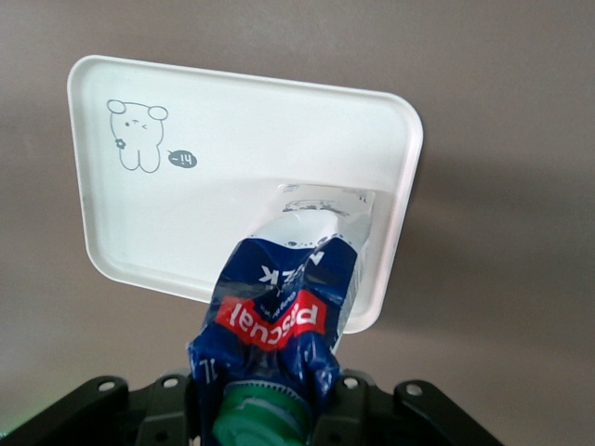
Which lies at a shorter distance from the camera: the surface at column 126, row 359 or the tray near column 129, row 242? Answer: tray near column 129, row 242
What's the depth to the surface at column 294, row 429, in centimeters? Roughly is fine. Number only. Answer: 10
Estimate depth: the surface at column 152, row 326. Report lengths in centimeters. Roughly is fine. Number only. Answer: 41
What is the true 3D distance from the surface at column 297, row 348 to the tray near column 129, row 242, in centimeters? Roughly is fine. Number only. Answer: 31
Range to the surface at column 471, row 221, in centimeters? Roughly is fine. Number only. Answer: 30
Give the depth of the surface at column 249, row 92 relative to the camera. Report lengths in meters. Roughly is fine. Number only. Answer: 0.30
